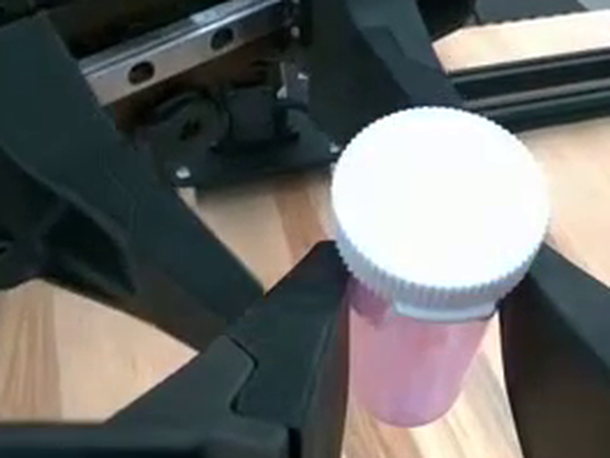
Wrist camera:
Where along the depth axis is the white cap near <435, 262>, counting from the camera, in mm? about 87 mm
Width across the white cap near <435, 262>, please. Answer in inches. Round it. about 1 in
